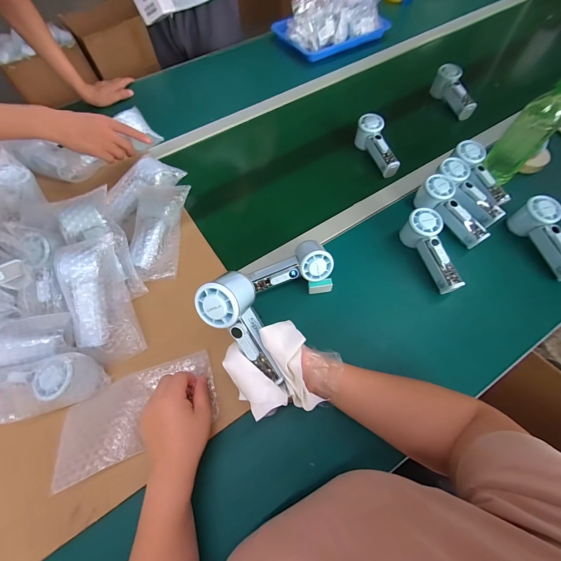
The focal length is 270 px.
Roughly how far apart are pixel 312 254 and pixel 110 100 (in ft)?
2.562

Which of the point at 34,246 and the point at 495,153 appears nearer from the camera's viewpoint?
the point at 34,246

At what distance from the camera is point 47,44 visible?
680mm

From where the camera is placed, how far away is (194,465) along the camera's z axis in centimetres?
33.7

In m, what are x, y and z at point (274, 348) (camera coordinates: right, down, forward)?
(-0.007, 0.082, 0.328)

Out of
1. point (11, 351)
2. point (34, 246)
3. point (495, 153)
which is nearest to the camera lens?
point (11, 351)

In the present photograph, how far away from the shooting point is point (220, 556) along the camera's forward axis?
31.8 centimetres

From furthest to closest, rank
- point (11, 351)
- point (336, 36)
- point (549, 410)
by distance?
point (336, 36) → point (549, 410) → point (11, 351)

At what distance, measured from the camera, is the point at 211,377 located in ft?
1.366

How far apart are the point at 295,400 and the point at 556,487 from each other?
22.6 cm

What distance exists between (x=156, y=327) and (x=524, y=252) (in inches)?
27.62

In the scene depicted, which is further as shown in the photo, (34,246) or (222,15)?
(222,15)

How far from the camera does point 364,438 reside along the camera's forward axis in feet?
1.238

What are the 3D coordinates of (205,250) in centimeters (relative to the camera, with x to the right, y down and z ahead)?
(-15.5, -6.1, 55.9)

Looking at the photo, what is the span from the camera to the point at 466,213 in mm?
496

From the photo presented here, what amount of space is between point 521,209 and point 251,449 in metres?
0.627

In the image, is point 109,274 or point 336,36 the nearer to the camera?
point 109,274

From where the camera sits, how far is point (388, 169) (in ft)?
1.938

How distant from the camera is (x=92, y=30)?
1.424 meters

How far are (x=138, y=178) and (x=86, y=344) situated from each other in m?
0.338

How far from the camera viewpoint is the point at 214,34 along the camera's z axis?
3.021 ft

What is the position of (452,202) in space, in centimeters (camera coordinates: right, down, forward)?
(32.0, -14.6, 50.6)

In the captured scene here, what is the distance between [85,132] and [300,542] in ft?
2.373
